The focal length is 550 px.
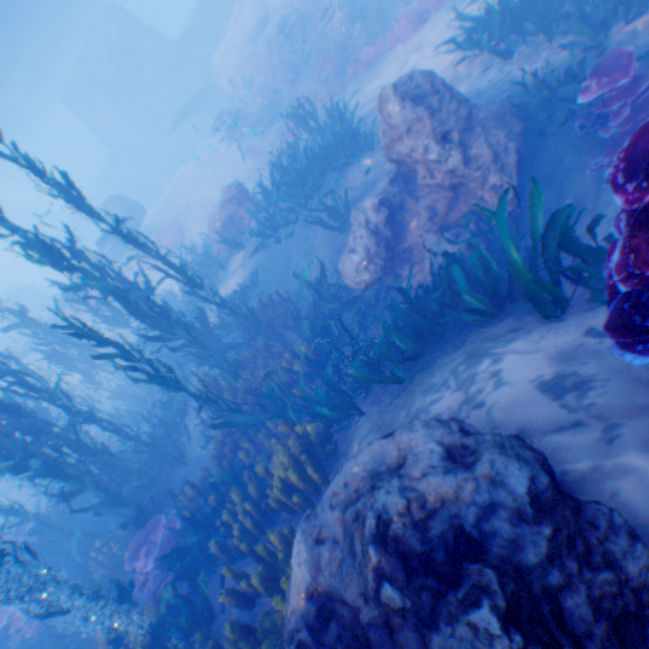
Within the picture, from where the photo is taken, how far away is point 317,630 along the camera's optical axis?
13.4 feet

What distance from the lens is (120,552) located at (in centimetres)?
1085

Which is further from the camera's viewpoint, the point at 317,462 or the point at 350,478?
the point at 317,462

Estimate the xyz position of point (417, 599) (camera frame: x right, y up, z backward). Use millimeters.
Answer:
(595, -1759, -3428)

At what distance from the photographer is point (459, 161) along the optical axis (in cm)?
856

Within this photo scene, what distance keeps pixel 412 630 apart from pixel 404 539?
0.65 metres

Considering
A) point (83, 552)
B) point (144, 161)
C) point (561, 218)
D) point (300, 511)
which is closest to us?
point (561, 218)

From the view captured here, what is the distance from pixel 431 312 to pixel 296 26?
19.1 m

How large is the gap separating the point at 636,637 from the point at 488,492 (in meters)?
1.11

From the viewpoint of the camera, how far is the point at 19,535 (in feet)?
43.1

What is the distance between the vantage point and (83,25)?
44557 millimetres

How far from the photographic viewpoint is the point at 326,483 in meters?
7.21

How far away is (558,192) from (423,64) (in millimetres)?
6889

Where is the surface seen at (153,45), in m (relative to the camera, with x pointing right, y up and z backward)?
(-11.61, 18.74, -38.69)

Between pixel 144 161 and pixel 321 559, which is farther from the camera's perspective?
pixel 144 161

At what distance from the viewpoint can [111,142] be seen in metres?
44.0

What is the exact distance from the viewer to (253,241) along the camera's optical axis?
15.0 m

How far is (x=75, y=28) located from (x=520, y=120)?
44134mm

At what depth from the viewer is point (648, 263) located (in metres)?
3.16

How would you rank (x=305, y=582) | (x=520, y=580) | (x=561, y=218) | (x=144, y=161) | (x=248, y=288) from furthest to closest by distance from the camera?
(x=144, y=161)
(x=248, y=288)
(x=561, y=218)
(x=305, y=582)
(x=520, y=580)

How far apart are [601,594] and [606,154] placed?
666cm

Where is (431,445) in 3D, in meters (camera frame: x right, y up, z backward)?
(0.84, -0.96, -4.28)

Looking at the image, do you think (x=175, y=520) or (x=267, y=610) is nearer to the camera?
(x=267, y=610)
